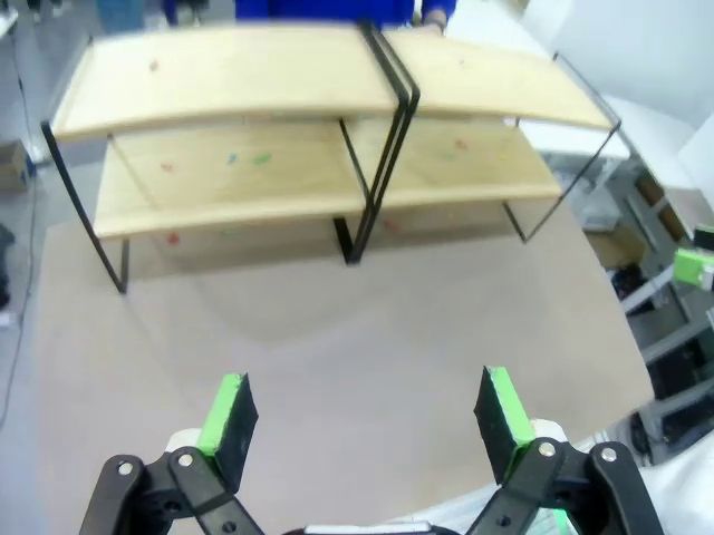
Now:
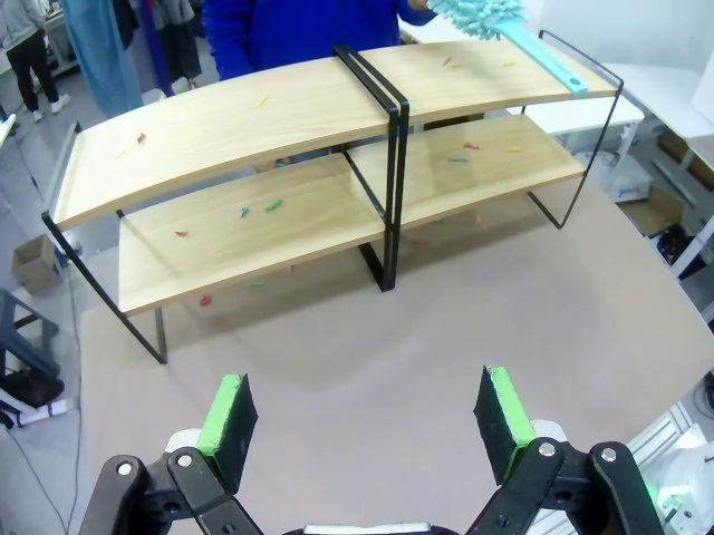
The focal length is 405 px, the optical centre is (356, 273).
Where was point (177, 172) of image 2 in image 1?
[186, 108]
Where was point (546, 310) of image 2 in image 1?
[497, 314]
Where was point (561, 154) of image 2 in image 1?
[543, 172]
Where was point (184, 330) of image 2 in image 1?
[147, 263]
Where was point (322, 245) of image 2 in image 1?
[303, 208]
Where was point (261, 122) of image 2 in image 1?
[276, 77]
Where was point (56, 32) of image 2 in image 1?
out of view
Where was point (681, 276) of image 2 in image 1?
[628, 314]
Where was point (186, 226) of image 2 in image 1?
[173, 161]
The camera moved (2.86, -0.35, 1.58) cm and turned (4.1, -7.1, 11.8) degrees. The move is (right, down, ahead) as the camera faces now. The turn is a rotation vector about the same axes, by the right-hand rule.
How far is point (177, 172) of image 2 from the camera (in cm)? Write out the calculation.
Match in image 1: (186, 108)
Lens distortion: too large to triangulate
Estimated depth: about 38.9 cm
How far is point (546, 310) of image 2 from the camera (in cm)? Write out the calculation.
Match in image 1: (497, 314)
Lens distortion: too large to triangulate
Estimated depth: about 67.7 cm
